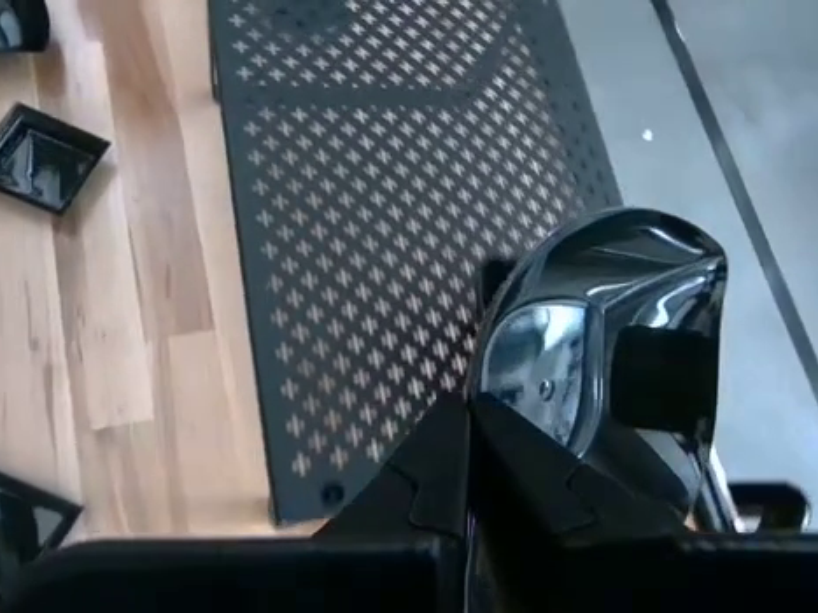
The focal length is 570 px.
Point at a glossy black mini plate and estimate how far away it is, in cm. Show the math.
Pixel: (35, 160)
Edges: (18, 199), (52, 118)
Apparent size = √((52 - 18)² + (199 - 118)²) = 88 px
Physical size ≈ 5.8 cm
Distance = focal length · physical size / apparent size = 570 · 5.8 / 88 = 37.6 cm
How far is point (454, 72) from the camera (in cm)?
32.2
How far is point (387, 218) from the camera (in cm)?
28.1
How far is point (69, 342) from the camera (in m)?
0.344
